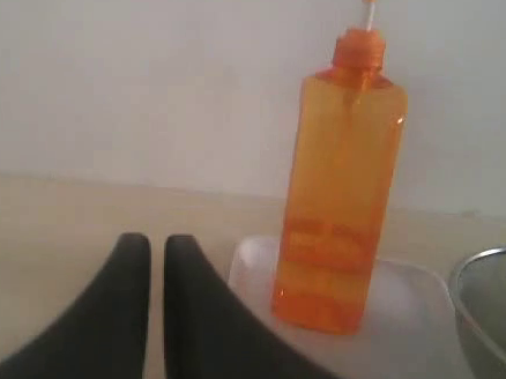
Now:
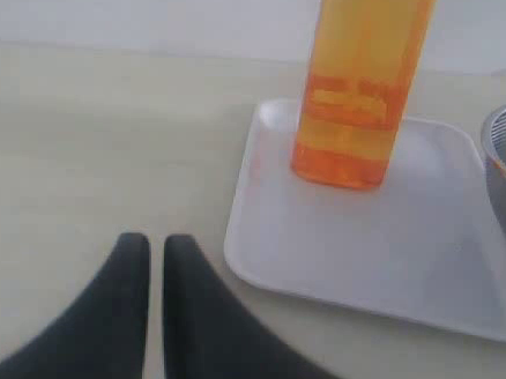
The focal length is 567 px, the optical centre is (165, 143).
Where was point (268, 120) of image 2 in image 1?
[248, 260]
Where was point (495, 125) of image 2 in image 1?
[461, 274]
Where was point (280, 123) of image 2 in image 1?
[259, 262]
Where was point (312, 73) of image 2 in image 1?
[288, 217]
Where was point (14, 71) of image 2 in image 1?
[4, 201]
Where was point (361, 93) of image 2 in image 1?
[334, 240]
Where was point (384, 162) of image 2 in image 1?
[360, 306]
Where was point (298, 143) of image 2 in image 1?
[277, 285]
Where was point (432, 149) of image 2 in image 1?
[407, 291]
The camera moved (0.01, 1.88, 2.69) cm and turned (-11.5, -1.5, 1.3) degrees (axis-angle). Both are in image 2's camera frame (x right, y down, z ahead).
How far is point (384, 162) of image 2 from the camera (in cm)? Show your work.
In image 1: (360, 306)
Lens distortion: small
Without the rotation = (360, 306) rotated by (11.5, 1.5, -1.3) degrees = (372, 184)
Shift in y = 184 - 162 = 22 px
Pixels from centre = 184 - 143 = 41 px
Depth = (focal length * move down - pixels from centre * move ahead) / shift = (567 * 1.88 - 41 * 2.69) / 22 = (1065.96 - 110.29) / 22 = 955.67 / 22 = 43.4 cm
